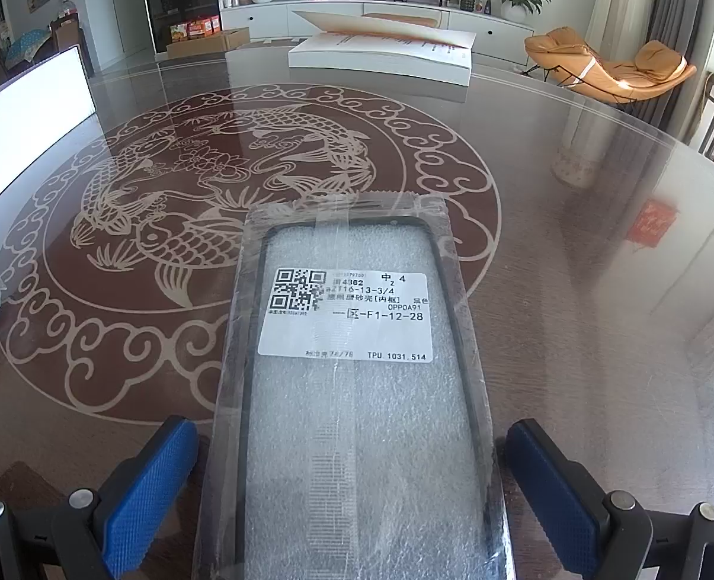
If I'm looking through this camera, how far away is the flat white box located at (381, 54) (cm)? Round it. Format: JSON
=> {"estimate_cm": 34}
Camera-to-white label located at (343, 329) range (cm)? Round it. Format: JSON
=> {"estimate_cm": 12}
Between the surface at (481, 156) and the surface at (637, 312), which is at greater depth? Format: JSON
=> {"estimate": "surface at (481, 156)"}
At what distance from the camera does the surface at (146, 174) appear (cm)? Round it. Format: JSON
=> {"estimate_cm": 22}
Between the surface at (637, 312) and the flat white box located at (381, 54), how far is it (cm)? Round it. Format: JSON
=> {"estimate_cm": 35}
Range to the surface at (467, 285) (cm)? Round it. Format: JSON
=> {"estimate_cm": 15}
Under 50 cm from the camera, the surface at (66, 169)? Format: JSON
=> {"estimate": true}
What depth does the camera see the surface at (106, 176) at (cm)? Round it. Format: JSON
=> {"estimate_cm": 22}
